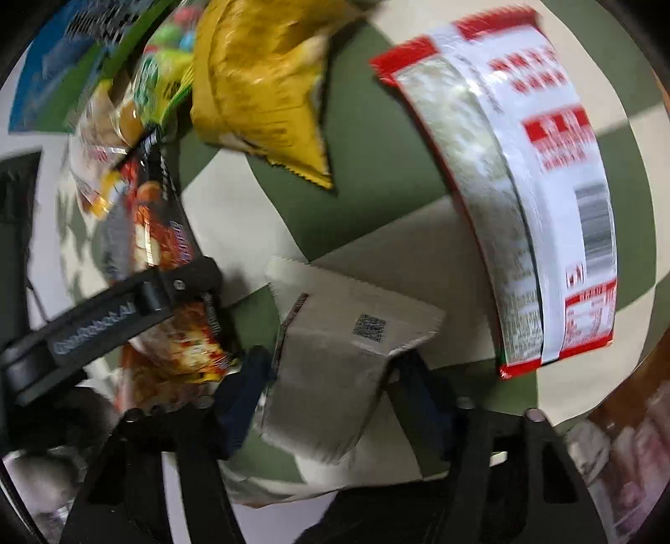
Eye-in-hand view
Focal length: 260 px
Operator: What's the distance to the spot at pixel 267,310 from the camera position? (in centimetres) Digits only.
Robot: 14.1
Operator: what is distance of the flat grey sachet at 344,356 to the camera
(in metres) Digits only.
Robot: 0.095
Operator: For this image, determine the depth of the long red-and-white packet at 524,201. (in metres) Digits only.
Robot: 0.075
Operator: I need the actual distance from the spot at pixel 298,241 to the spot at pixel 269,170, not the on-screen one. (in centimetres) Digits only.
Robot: 4.2
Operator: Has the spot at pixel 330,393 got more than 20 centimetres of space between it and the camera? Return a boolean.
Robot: False
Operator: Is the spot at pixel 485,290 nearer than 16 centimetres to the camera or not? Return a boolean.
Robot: True
